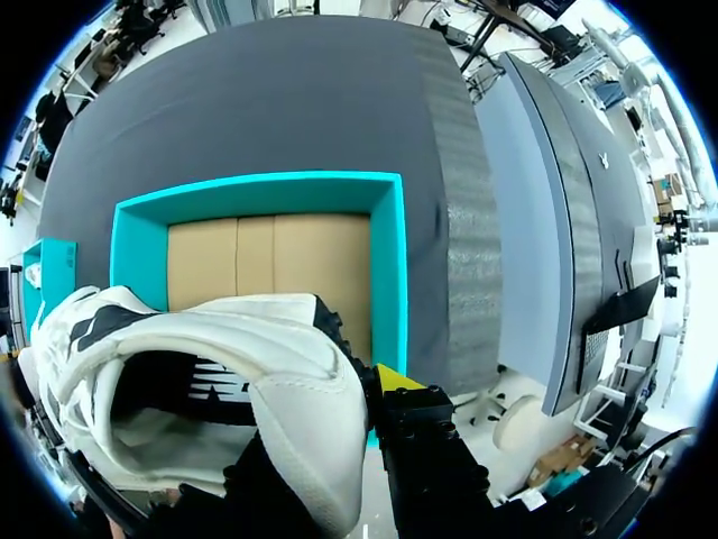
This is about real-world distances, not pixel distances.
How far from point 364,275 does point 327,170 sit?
18.0cm

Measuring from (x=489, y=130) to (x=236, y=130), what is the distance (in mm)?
884

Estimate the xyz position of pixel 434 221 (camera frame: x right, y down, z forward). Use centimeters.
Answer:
(13.0, -8.9, 37.5)

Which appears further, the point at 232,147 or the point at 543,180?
the point at 543,180

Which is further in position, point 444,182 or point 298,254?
point 444,182

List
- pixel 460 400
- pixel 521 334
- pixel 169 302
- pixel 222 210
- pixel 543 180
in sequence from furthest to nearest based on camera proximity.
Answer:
pixel 460 400
pixel 521 334
pixel 543 180
pixel 169 302
pixel 222 210

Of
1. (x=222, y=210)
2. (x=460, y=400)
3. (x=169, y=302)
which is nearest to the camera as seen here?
(x=222, y=210)

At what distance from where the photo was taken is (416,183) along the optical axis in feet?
1.22

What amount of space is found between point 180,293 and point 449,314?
46.2cm

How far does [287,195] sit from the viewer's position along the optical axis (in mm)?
260

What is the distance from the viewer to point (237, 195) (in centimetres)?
23.9

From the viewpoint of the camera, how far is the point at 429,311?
37.4cm

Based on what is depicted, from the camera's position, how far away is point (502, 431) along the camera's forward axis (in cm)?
76.4

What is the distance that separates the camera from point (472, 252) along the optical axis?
1.277 ft

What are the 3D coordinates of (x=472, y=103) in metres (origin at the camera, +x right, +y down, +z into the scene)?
(0.271, -0.401, 0.398)

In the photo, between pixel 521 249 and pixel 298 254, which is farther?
pixel 521 249

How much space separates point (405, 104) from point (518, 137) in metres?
0.51

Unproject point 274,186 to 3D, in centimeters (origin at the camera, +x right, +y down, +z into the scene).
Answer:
(-8.8, -9.3, 22.9)

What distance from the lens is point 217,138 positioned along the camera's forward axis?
0.33 metres

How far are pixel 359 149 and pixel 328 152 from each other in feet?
0.17

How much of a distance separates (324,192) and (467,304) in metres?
0.30

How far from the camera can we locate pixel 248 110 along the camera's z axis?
336mm

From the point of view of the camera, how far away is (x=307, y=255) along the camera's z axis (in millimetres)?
345
